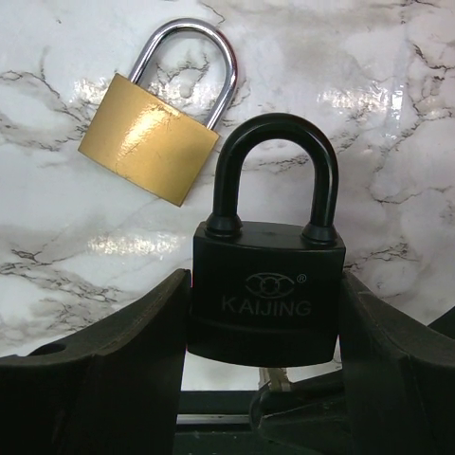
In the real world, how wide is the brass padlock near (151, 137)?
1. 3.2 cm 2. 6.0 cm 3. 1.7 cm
2. 6.0 cm
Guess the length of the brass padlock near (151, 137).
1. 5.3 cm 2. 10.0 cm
2. 10.0 cm
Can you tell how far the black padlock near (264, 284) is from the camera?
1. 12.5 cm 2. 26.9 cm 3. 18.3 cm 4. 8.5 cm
1. 12.5 cm
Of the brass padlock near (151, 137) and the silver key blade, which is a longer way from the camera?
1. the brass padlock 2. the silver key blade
1. the brass padlock
